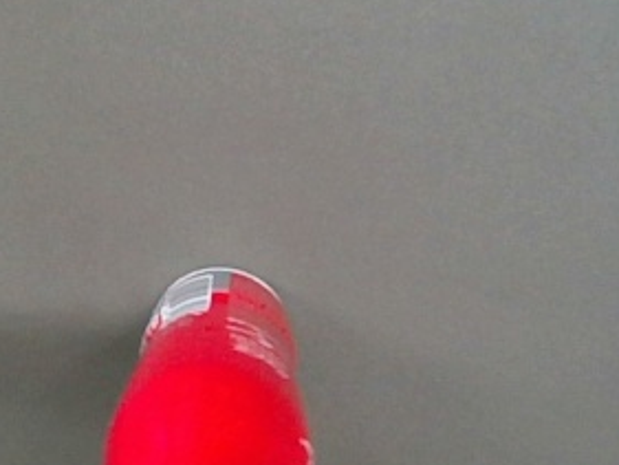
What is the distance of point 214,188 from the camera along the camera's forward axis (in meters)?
0.303

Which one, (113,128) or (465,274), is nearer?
(113,128)

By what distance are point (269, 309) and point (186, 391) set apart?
104 mm

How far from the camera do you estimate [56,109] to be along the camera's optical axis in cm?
29.1

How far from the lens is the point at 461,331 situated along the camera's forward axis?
1.061 feet

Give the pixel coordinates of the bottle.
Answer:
[208,444]

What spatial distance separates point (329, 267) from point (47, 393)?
0.377 feet

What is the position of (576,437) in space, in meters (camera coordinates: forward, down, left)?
(0.337, 0.080, -0.102)

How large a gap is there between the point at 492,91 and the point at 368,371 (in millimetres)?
110

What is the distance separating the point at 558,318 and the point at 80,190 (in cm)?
18.2

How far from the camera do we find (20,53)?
286 millimetres

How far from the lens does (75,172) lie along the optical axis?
295mm

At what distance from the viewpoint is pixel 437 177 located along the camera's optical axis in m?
0.313

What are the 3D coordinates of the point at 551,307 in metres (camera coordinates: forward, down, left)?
(0.326, 0.028, -0.089)

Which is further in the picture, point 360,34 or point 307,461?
point 360,34

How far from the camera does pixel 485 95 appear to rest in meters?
0.310

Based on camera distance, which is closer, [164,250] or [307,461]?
[307,461]

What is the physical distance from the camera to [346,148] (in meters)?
0.307
